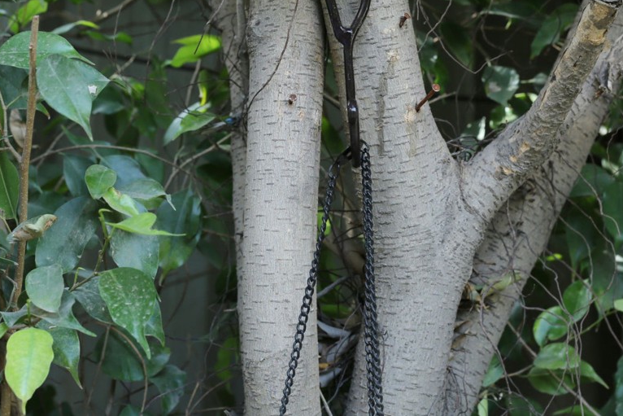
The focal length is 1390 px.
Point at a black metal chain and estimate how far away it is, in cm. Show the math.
Location: (370, 296)
Edges: (363, 142), (375, 413)
Span in pixels = sqrt((375 - 363)^2 + (413 - 142)^2) = 271 px
Real span: about 18.1 cm
Distance = focal length * real span / span in pixels = 1390 * 18.1 / 271 = 92.8 cm
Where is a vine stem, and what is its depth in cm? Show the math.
Location: (26, 156)
Edges: (16, 305), (36, 15)
Span in pixels = sqrt((36 - 16)^2 + (305 - 15)^2) = 291 px
Real span: about 19.5 cm
Distance = focal length * real span / span in pixels = 1390 * 19.5 / 291 = 93.1 cm
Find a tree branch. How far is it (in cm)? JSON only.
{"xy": [543, 111], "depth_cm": 93.3}
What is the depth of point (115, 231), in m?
0.96
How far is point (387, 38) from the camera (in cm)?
96.9
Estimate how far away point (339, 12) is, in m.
0.98
